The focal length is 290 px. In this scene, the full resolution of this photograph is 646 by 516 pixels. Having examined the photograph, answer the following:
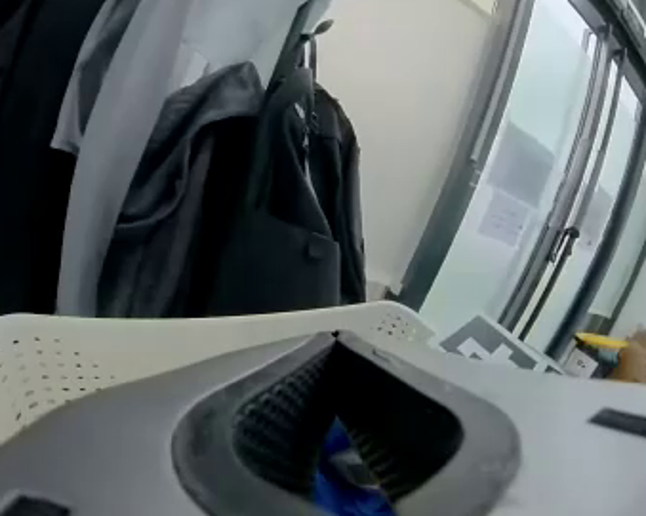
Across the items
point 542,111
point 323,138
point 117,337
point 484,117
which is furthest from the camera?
point 542,111

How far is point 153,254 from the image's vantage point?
14.23 inches

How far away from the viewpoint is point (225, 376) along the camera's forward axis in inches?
3.19

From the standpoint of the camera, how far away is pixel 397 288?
1.207 meters

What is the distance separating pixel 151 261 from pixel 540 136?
1.573 metres

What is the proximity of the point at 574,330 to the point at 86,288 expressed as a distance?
2653 millimetres

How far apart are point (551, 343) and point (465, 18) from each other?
2.250 m

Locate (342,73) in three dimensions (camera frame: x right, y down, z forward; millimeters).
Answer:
(63, -614, 828)

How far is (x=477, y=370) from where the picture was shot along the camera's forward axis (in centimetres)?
7.9

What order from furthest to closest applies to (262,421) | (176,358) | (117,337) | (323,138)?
(323,138) → (176,358) → (117,337) → (262,421)

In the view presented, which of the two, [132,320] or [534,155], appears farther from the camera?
[534,155]

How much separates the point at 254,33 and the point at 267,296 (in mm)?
390

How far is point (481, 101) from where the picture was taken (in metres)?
0.917

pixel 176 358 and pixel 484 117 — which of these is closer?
pixel 176 358

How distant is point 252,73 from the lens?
384 millimetres

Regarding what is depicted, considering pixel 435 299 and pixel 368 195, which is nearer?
pixel 368 195

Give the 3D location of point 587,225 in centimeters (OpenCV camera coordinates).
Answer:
(167.8, -12.0, 143.7)

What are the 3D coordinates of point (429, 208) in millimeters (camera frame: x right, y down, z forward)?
(433, -191, 1109)

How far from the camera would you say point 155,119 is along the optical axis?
0.930 feet

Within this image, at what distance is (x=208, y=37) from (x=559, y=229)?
179.3 cm

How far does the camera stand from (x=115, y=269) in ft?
1.235

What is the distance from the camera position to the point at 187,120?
0.328 m

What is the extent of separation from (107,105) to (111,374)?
226 millimetres
